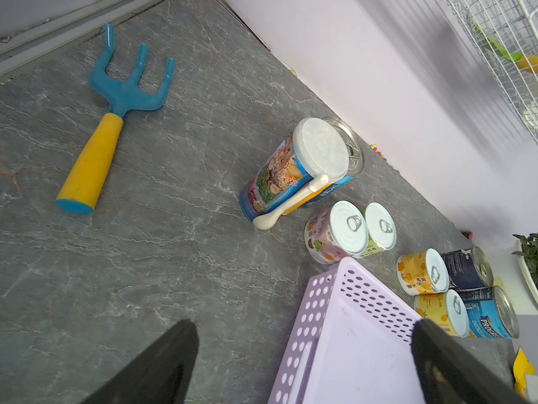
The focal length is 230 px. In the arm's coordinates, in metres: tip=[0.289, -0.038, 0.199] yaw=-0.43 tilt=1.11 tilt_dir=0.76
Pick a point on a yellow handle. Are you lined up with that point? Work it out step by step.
Yellow handle: at (77, 200)
Spot straight below the gripper: (189, 336)
Gap right in the picture ≈ -0.118 m
Gap up in the picture ≈ 0.094 m
Picture right, in the arm's axes = (cos(yaw), sin(yaw)) = (cos(-0.43), sin(-0.43)) = (0.909, -0.417)
Picture up, in the arm's axes = (-sin(yaw), cos(yaw)) = (0.417, 0.909)
Move = gap right × picture right + gap up × picture up = -0.118 × (0.909, -0.417) + 0.094 × (0.417, 0.909) = (-0.068, 0.135) m
Goal = tip + move = (0.289, -0.038) + (-0.068, 0.135) = (0.221, 0.097) m
Length of the move = √((-0.068)² + 0.135²) = 0.151 m
Lined up (within 0.02 m)? 0.151 ≥ 0.02, so no
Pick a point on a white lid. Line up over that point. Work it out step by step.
White lid: at (319, 145)
Spot straight below the gripper: (189, 336)
Gap right in the picture ≈ 0.049 m
Gap up in the picture ≈ 0.149 m
Picture right, in the arm's axes = (cos(yaw), sin(yaw)) = (cos(-0.43), sin(-0.43)) = (0.909, -0.417)
Picture up, in the arm's axes = (-sin(yaw), cos(yaw)) = (0.417, 0.909)
Move = gap right × picture right + gap up × picture up = 0.049 × (0.909, -0.417) + 0.149 × (0.417, 0.909) = (0.107, 0.115) m
Goal = tip + move = (0.289, -0.038) + (0.107, 0.115) = (0.396, 0.077) m
Length of the move = √(0.107² + 0.115²) = 0.157 m
Lined up already (within 0.02 m)? 0.157 ≥ 0.02, so no
